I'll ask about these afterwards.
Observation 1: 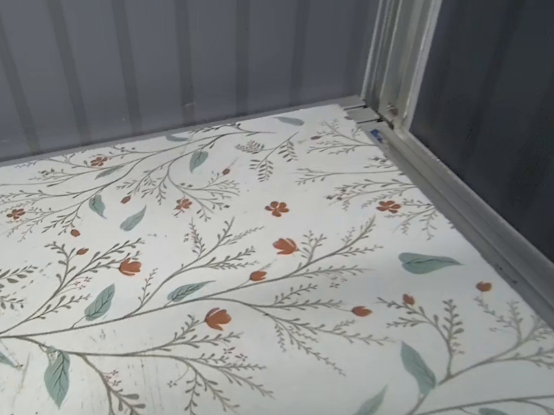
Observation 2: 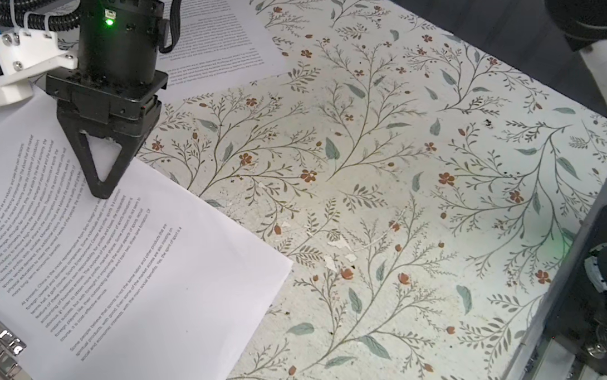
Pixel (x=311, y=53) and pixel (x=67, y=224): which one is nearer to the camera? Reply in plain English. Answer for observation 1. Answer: That would be pixel (x=67, y=224).
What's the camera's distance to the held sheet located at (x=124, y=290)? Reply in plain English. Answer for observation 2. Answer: 32.0 cm from the camera.
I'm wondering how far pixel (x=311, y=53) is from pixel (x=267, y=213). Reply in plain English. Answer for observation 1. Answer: Roughly 21.3 cm.
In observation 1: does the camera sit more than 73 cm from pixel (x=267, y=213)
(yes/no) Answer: No.
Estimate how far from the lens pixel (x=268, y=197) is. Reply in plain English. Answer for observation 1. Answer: 35.4 cm from the camera.
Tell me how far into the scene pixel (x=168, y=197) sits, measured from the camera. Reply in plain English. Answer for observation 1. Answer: 35.1 cm or so.
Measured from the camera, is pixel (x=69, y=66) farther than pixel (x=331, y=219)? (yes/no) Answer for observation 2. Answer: No.
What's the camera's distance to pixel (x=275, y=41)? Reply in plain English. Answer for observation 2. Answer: Close to 57.3 cm.
